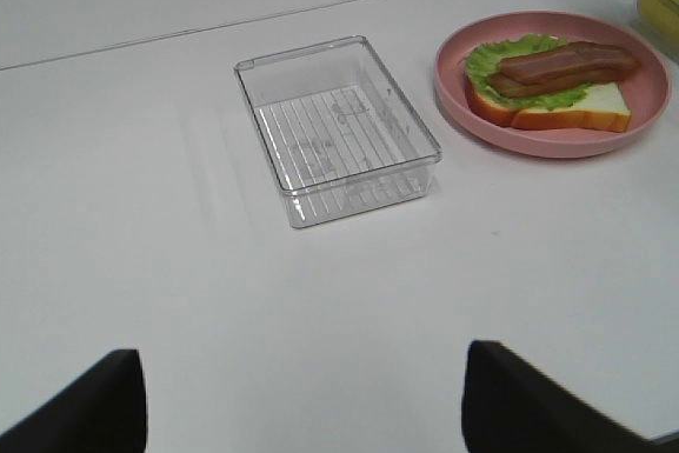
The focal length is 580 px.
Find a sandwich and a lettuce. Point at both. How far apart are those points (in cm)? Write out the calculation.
Sandwich: at (536, 81), depth ≈ 52.8 cm
Lettuce: at (481, 64), depth ≈ 56.4 cm
Offset in the image plane ≈ 4.6 cm
Depth offset = 56.4 − 52.8 = 3.6 cm
Straight-line distance = √(offset in the image plane² + depth offset²) = √(4.6² + 3.6²) = 5.8 cm
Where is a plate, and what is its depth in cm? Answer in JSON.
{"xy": [646, 91], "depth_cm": 54.2}
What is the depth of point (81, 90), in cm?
62.7
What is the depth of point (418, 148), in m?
0.495
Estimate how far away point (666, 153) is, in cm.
50.8
